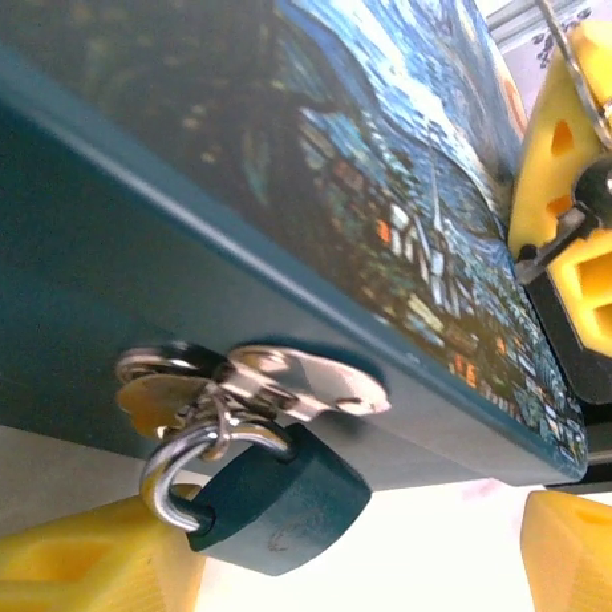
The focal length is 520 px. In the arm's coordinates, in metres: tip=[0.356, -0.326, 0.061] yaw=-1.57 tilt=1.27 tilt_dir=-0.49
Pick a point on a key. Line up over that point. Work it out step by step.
Key: pixel (580, 215)
Spot straight below the gripper: (199, 534)
Error right in the image ≈ 0.000 m
Error up in the image ≈ 0.047 m
Image right, in the arm's axes = (cos(yaw), sin(yaw)) = (cos(-1.57), sin(-1.57)) = (0.001, -1.000)
Image up, in the arm's axes = (-sin(yaw), cos(yaw)) = (1.000, 0.001)
Move = error right × image right + error up × image up = 0.000 × (0.001, -1.000) + 0.047 × (1.000, 0.001) = (0.047, 0.000) m
Goal = tip + move = (0.356, -0.326) + (0.047, 0.000) = (0.403, -0.326) m
Distance to move = √(0.047² + 0.000²) = 0.047 m
Already lined up (within 0.02 m)? 0.047 ≥ 0.02, so no
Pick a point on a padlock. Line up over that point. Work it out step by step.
Padlock: pixel (275, 502)
Spot straight below the gripper: (199, 534)
Error right in the image ≈ -0.024 m (as if seen from straight overhead; perspective puts the point's pixel right of the landing spot)
Error up in the image ≈ -0.003 m
Image right, in the arm's axes = (cos(yaw), sin(yaw)) = (cos(-1.57), sin(-1.57)) = (0.001, -1.000)
Image up, in the arm's axes = (-sin(yaw), cos(yaw)) = (1.000, 0.001)
Move = error right × image right + error up × image up = -0.024 × (0.001, -1.000) + (-0.003) × (1.000, 0.001) = (-0.003, 0.024) m
Goal = tip + move = (0.356, -0.326) + (-0.003, 0.024) = (0.353, -0.302) m
Distance to move = √((-0.003)² + 0.024²) = 0.024 m
Already lined up (within 0.02 m)? 0.024 ≥ 0.02, so no
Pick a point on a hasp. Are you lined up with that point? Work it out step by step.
Hasp: pixel (307, 381)
Spot straight below the gripper: (199, 534)
Error right in the image ≈ -0.040 m (as if seen from straight overhead; perspective puts the point's pixel right of the landing spot)
Error up in the image ≈ 0.005 m
Image right, in the arm's axes = (cos(yaw), sin(yaw)) = (cos(-1.57), sin(-1.57)) = (0.001, -1.000)
Image up, in the arm's axes = (-sin(yaw), cos(yaw)) = (1.000, 0.001)
Move = error right × image right + error up × image up = -0.040 × (0.001, -1.000) + 0.005 × (1.000, 0.001) = (0.005, 0.040) m
Goal = tip + move = (0.356, -0.326) + (0.005, 0.040) = (0.361, -0.286) m
Distance to move = √(0.005² + 0.040²) = 0.040 m
Lined up (within 0.02 m)? 0.040 ≥ 0.02, so no
